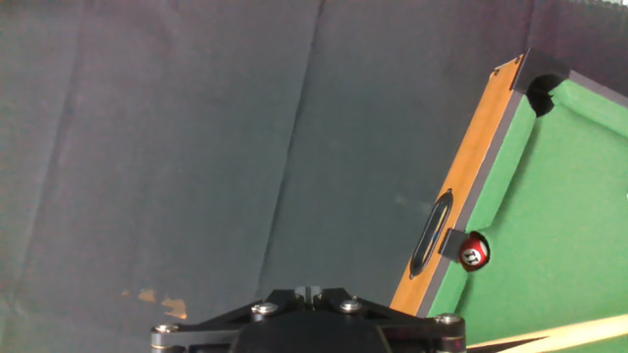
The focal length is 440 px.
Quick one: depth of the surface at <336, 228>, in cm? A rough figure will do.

Around 43 cm

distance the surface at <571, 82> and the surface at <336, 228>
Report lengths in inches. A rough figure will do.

Around 9 in

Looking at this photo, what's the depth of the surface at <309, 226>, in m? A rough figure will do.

Around 0.42 m

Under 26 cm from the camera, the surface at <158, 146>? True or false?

False

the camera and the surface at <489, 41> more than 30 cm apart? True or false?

True

